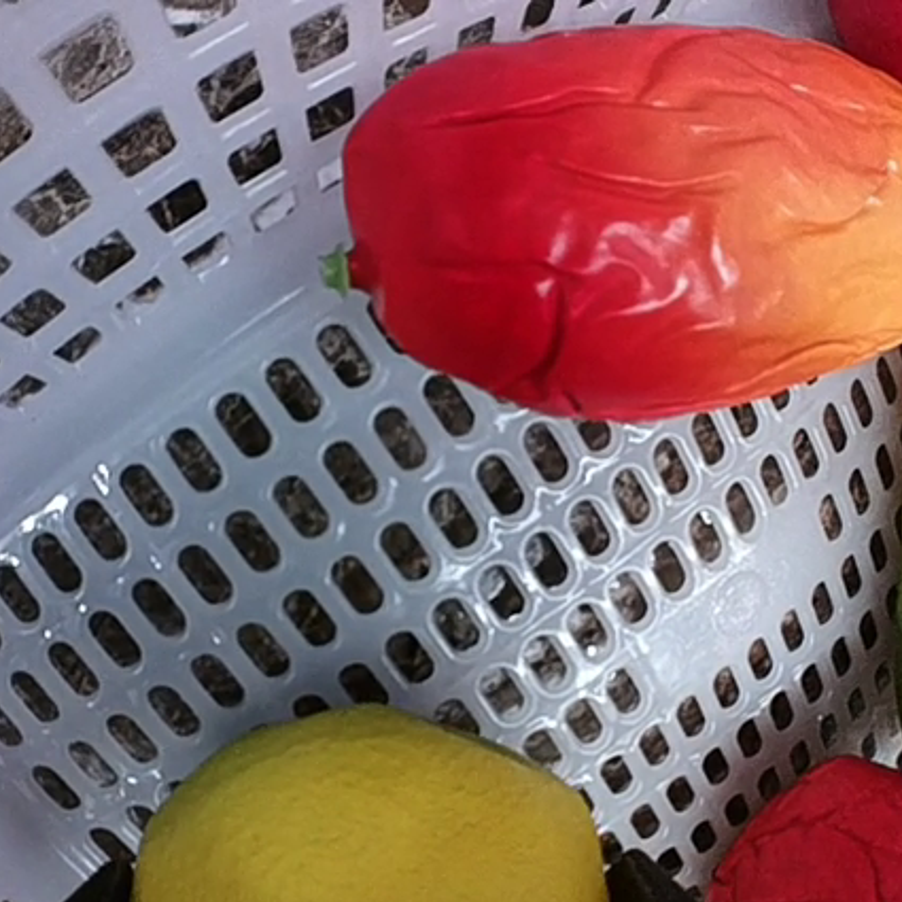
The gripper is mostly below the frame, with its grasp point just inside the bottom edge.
[request] If we only count the gripper's forward direction, how far is the basket @ (83, 499) from the fingertips?
[reply] The basket @ (83, 499) is 4.0 cm ahead.
[request] Side of the basket @ (83, 499) with respect to the end effector: left or right?
[reply] Left.
[request] In the picture from the camera on the wrist, what's the up/down difference between the red fruit @ (860, 886) and the gripper's direction line?
[reply] That's 2.0 cm down, gripper frame.
[request] Which direction, left or right, aligns the end effector with the red fruit @ (860, 886)?
[reply] From what I can see, right.
[request] how far should the hand go to the side and up or down to be in front of the lemon @ (361, 860)
[reply] Go 0.2 cm to the left and 2.2 cm up.
